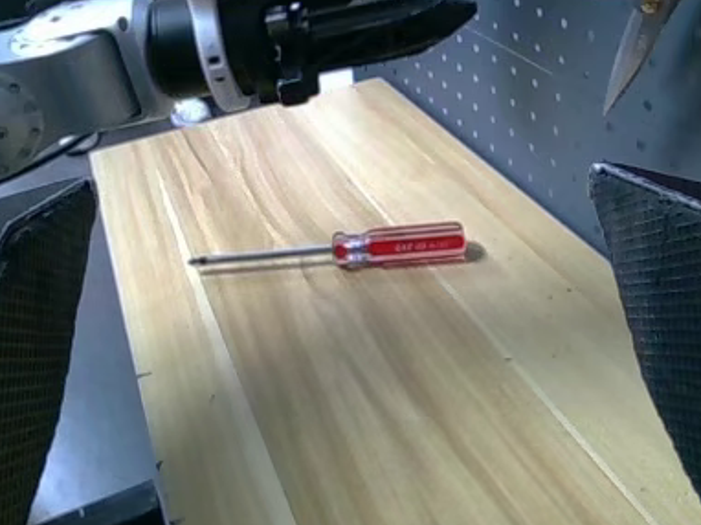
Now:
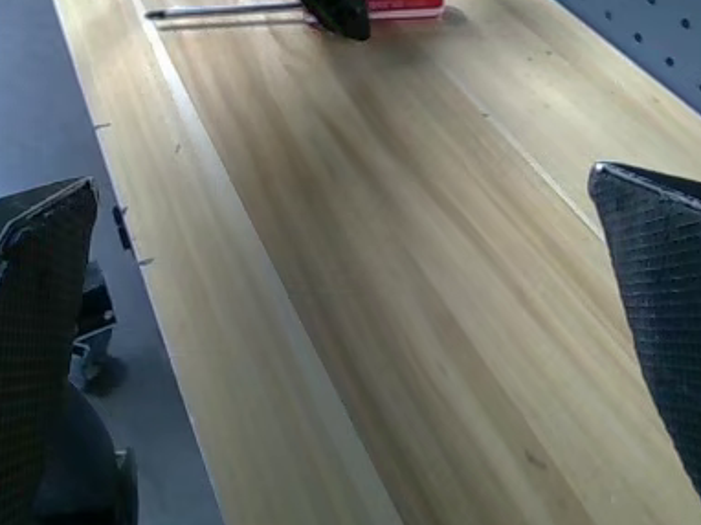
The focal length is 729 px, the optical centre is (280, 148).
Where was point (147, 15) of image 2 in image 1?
[191, 261]
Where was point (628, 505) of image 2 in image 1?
out of view
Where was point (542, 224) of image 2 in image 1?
[566, 481]
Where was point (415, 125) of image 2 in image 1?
[439, 371]
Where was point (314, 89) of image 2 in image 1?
[342, 333]
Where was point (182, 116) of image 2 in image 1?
[218, 364]
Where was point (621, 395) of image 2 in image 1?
out of view
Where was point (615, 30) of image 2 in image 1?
hidden
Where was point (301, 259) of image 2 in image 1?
[325, 520]
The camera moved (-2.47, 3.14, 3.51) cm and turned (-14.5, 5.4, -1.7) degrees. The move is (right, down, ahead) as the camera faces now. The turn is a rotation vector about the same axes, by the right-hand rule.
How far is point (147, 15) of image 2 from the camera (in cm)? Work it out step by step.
In image 1: (191, 261)
Lens distortion: small
Corrected for the turn = (191, 261) rotated by (14.5, -5.4, 1.7) degrees = (120, 72)
Disparity in y = 72 - 15 = 57 px
Pixels from centre = 72 - 148 = -76 px
Depth = (focal length * move down - pixels from centre * move ahead) / disparity = (729 * 3.14 - (-76) * 3.51) / 57 = (2289.06 - (-266.76)) / 57 = 2555.82 / 57 = 44.8 cm
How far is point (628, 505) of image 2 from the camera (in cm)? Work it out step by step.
In image 1: out of view, so can't triangulate
Depth by eye: about 23.8 cm
